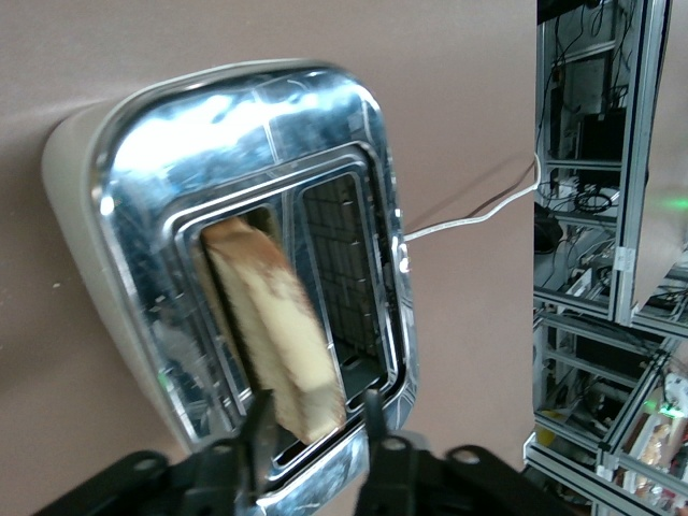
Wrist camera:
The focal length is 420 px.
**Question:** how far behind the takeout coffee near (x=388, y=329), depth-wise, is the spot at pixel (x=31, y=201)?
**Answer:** No takeout coffee visible

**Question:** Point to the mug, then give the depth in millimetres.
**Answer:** Not in frame

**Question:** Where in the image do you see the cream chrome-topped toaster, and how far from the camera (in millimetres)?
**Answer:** (x=257, y=182), 174mm

